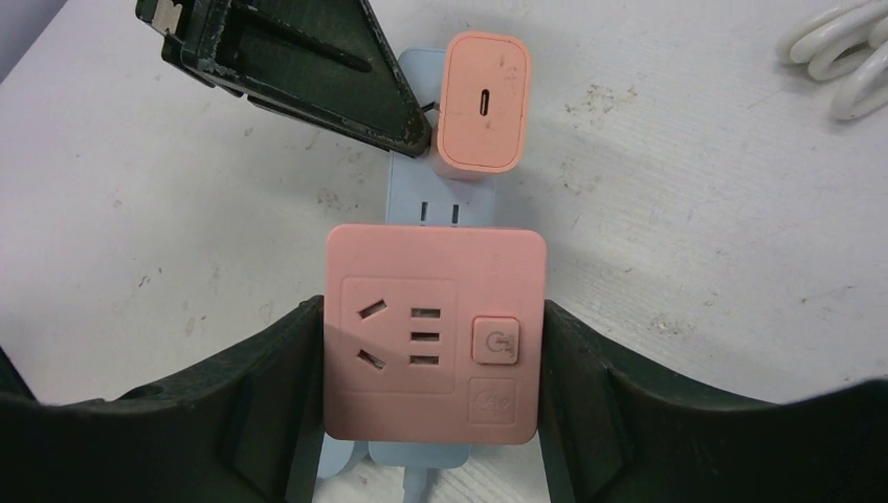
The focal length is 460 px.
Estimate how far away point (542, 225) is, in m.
0.24
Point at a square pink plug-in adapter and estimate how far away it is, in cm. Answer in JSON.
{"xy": [436, 288], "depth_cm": 11.8}
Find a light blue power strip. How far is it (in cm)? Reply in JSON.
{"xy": [433, 199], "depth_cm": 18.4}
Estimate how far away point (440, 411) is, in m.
0.12
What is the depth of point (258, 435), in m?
0.08
